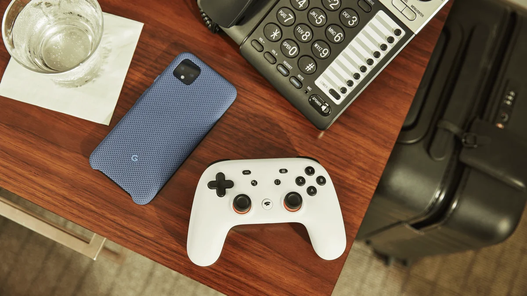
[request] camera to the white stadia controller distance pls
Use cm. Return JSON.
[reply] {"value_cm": 41.7}
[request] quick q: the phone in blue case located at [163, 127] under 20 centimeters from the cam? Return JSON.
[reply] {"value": false}
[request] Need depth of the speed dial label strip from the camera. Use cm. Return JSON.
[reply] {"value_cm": 43.1}
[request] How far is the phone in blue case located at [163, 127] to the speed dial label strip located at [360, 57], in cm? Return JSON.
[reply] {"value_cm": 21.6}
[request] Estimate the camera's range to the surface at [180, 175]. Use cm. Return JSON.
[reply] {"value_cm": 44.9}
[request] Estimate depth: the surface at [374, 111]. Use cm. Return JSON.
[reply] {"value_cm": 47.5}
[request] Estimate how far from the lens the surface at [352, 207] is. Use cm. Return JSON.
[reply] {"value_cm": 45.2}
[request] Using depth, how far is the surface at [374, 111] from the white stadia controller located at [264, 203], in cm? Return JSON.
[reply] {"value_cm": 16.6}
